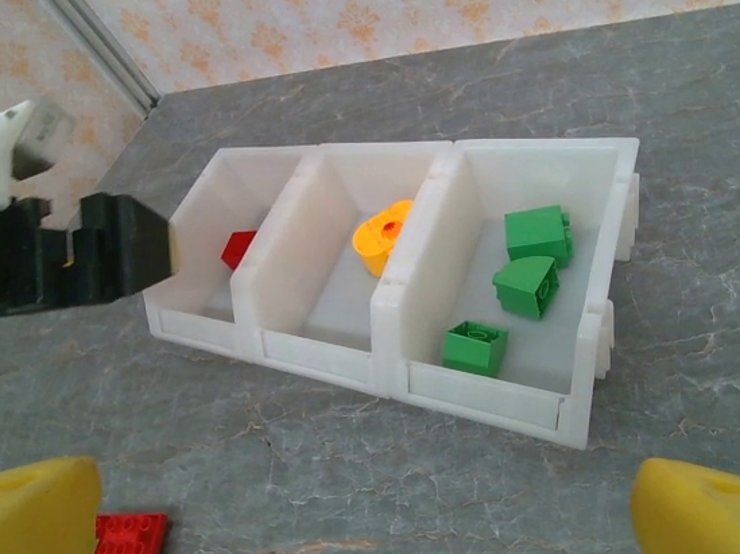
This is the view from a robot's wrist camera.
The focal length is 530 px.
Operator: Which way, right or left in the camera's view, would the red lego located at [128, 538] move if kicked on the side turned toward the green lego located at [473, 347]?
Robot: left
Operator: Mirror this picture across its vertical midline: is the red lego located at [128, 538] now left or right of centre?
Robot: right
